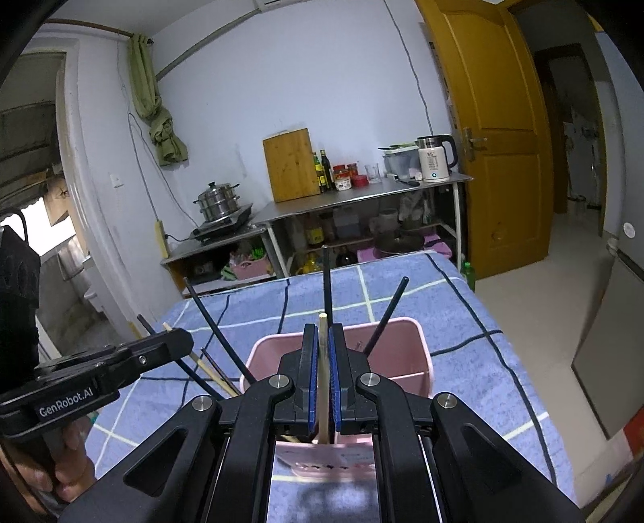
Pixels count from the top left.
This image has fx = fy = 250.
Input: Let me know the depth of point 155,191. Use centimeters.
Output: Somewhere near 129.7 centimeters.
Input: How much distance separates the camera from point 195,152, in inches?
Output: Estimated at 56.9 inches.
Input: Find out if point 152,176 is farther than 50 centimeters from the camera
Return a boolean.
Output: true
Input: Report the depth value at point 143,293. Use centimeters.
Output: 113.5 centimeters or so.
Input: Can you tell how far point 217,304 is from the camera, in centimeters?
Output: Approximately 58.5 centimeters.
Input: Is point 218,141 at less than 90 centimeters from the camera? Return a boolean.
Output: false
